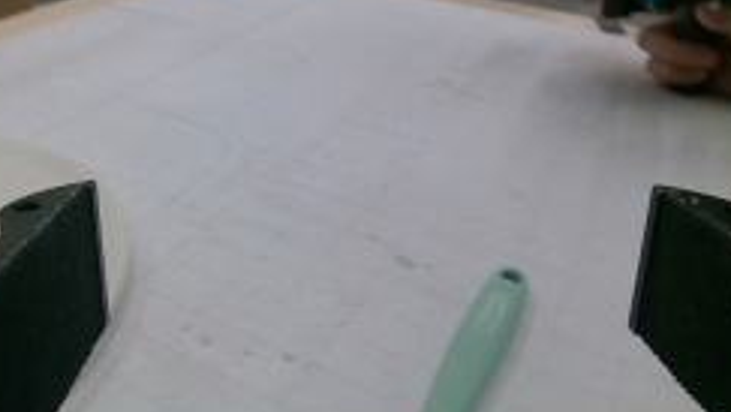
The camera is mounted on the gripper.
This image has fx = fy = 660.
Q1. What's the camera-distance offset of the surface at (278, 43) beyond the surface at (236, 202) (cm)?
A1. 17.9 centimeters

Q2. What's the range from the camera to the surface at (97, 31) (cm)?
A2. 46.9 centimeters

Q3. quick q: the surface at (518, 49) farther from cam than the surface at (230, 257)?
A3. yes

